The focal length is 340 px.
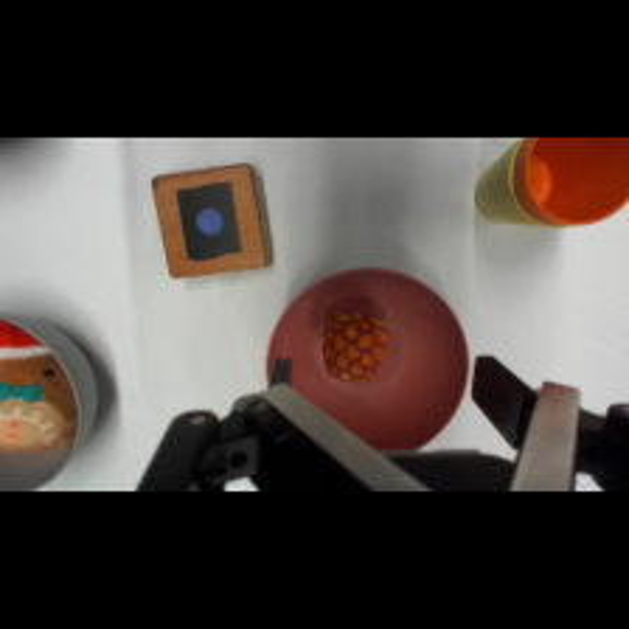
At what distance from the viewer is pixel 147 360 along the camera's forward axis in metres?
0.357

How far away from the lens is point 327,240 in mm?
337

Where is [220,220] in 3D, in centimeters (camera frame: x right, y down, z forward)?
(-8.3, -8.6, 29.6)

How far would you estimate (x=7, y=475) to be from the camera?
329mm

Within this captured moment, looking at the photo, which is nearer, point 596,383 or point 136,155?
point 136,155

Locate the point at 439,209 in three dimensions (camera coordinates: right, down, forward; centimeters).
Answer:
(12.1, -10.7, 33.2)

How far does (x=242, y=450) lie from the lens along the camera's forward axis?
0.329ft

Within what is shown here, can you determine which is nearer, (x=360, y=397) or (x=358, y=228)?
(x=358, y=228)

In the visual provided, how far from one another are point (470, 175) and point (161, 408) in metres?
0.395

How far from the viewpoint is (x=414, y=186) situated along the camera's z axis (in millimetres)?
329

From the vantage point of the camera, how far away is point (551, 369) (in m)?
0.358

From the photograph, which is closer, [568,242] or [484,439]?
[568,242]

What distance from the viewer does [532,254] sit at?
1.109 ft

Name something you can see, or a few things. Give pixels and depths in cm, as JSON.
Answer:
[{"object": "pink bowl", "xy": [422, 400], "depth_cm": 33.1}, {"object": "orange cup", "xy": [563, 181], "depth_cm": 28.9}, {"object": "grey metal bowl", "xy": [85, 380], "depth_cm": 31.7}, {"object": "red ball", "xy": [358, 343], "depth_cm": 33.6}]

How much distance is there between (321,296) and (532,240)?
0.217m

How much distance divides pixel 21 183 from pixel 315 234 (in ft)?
0.954

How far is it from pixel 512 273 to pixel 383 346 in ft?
0.492

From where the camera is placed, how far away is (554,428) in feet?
0.287
